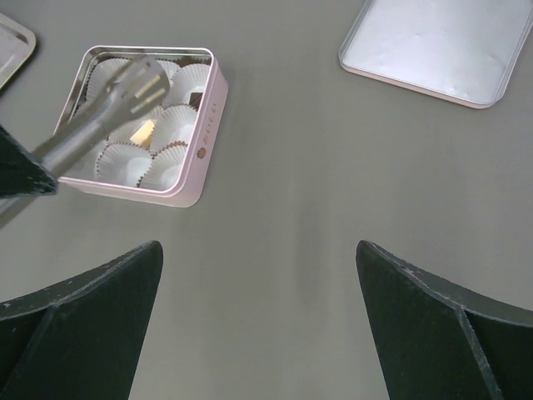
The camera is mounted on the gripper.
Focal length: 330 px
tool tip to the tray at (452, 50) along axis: 29 cm
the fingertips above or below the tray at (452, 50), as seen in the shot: Below
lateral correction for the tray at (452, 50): Right
